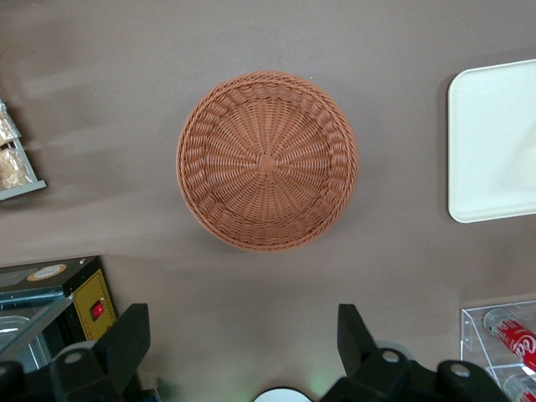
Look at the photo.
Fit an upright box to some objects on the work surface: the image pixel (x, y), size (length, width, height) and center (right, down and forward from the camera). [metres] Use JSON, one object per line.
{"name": "brown wicker basket", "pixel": [267, 161], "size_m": [0.284, 0.281, 0.061], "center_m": [-0.001, -0.059, 0.549]}

